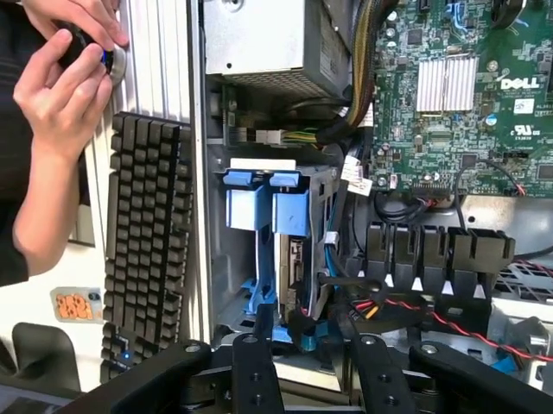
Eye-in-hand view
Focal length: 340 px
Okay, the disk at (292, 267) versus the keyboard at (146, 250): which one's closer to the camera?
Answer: The disk.
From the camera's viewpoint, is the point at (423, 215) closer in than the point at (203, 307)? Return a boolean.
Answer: False
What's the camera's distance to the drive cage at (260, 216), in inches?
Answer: About 9.2 in.
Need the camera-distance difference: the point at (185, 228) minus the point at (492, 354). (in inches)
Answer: About 6.7 in.
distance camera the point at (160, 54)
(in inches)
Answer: About 16.2 in.
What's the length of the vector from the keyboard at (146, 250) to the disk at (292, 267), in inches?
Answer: About 10.4 in.
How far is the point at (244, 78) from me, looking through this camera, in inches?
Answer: About 8.6 in.
